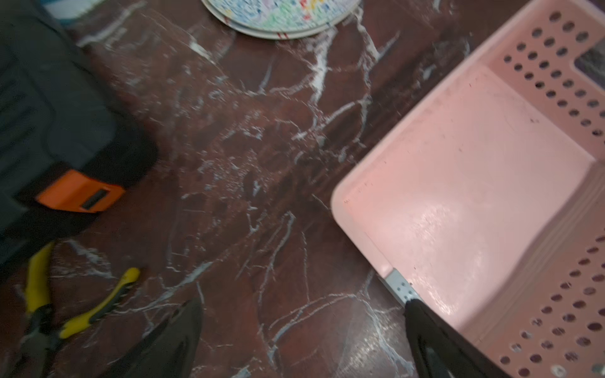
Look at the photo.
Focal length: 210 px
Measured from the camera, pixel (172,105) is 27 centimetres away.
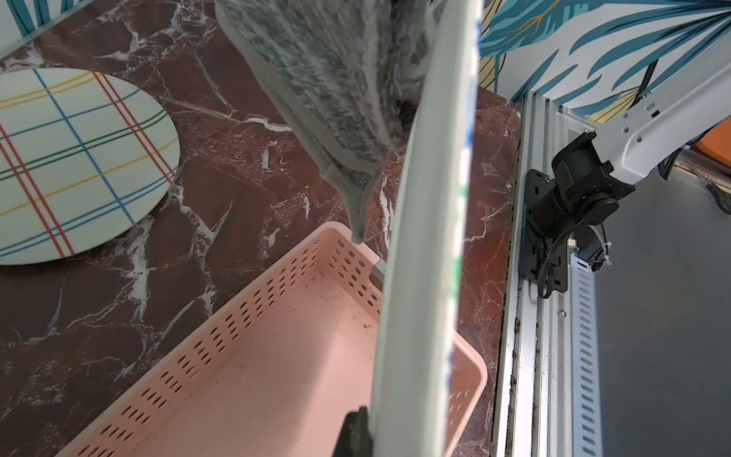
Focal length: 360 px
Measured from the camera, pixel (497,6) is 63 centimetres away.
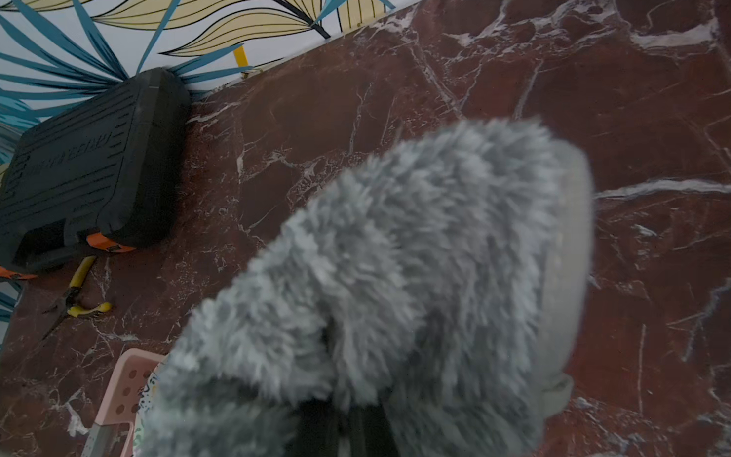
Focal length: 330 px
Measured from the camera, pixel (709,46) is 32 centimetres away.
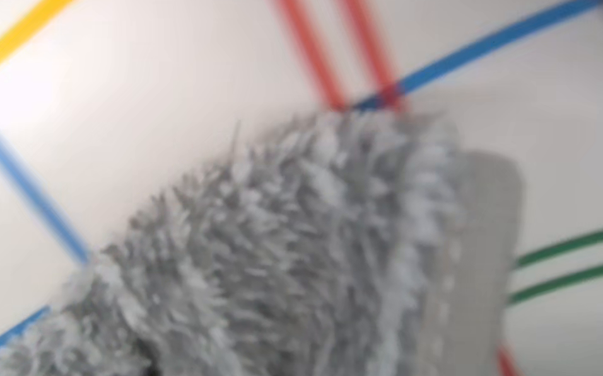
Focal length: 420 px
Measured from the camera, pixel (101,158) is 7 centimetres away.
